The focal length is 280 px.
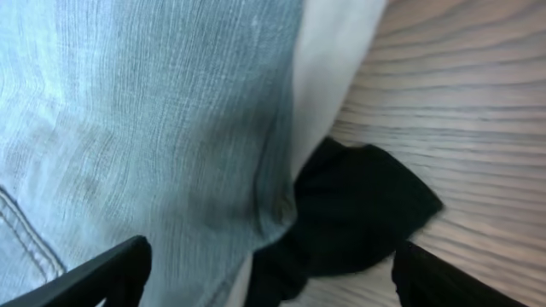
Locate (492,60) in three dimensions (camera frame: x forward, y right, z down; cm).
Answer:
(14.3, 11.5, -4.9)

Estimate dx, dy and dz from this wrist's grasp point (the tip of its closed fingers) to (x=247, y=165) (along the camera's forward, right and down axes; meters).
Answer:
(0.029, -0.011, -0.029)

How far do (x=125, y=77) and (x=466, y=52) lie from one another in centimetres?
17.7

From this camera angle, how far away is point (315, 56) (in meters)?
0.14

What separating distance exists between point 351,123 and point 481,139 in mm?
67

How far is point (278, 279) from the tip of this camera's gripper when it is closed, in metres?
0.07

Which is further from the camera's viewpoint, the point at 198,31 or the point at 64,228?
the point at 64,228

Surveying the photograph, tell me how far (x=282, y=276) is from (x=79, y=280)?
0.367 feet

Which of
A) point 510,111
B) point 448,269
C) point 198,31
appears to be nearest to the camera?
point 448,269

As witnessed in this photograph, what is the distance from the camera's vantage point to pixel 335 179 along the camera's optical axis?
14.5cm

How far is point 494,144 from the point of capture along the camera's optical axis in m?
0.14

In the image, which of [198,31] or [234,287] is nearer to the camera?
[198,31]

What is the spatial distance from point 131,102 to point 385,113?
0.14 m

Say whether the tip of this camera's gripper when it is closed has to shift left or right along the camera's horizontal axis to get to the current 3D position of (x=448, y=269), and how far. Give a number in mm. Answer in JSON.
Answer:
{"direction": "right", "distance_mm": 47}

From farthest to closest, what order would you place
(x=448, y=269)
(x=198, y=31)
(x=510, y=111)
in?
(x=510, y=111) → (x=198, y=31) → (x=448, y=269)

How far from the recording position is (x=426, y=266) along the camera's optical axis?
0.08 metres

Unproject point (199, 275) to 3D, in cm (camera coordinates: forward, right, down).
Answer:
(13.8, -3.7, 6.1)

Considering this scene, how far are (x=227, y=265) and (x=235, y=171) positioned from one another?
0.167ft

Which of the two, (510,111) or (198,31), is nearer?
(198,31)

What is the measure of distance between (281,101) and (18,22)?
0.513ft

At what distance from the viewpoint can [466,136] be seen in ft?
0.48

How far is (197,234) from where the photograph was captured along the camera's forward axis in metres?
0.13

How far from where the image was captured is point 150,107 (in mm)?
133

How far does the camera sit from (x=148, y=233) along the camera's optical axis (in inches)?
5.36

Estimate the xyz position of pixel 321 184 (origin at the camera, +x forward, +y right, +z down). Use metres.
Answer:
(0.145, 0.025, 0.016)

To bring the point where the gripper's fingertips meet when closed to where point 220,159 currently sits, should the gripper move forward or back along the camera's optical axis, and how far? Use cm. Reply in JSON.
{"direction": "forward", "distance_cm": 2.9}

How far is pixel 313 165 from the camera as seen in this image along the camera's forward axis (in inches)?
5.86
